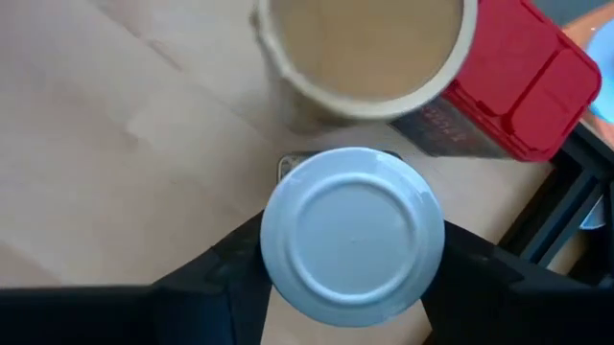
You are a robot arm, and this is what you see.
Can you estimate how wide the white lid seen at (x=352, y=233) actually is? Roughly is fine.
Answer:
I'd put it at 5 centimetres.
